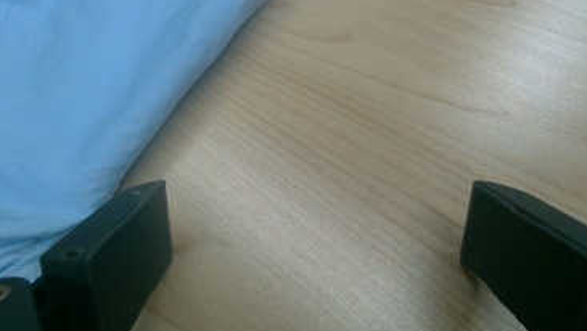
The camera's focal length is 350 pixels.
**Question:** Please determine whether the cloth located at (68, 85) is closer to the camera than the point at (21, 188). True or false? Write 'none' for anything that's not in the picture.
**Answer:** false

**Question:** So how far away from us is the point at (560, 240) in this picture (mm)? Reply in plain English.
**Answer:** In camera coordinates, the point at (560, 240) has a depth of 61 mm.

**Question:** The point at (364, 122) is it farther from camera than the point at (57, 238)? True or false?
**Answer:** true

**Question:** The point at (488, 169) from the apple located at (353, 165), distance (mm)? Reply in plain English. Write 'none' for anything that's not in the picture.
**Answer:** none

